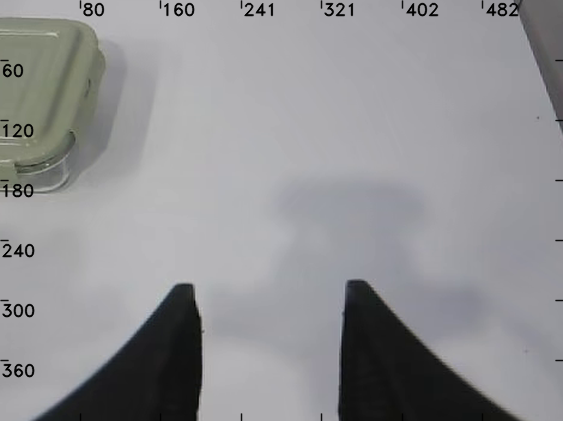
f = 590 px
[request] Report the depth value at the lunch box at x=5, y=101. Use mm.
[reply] 386 mm
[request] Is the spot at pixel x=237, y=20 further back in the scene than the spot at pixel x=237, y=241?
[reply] yes
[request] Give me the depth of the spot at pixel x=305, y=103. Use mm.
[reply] 473 mm
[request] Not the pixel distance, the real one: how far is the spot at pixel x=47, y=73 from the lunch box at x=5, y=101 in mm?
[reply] 34 mm
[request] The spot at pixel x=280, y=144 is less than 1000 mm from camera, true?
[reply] yes
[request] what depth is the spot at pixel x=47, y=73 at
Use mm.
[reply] 401 mm
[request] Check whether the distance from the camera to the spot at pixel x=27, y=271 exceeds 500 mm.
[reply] no
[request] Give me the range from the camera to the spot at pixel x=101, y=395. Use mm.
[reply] 78 mm
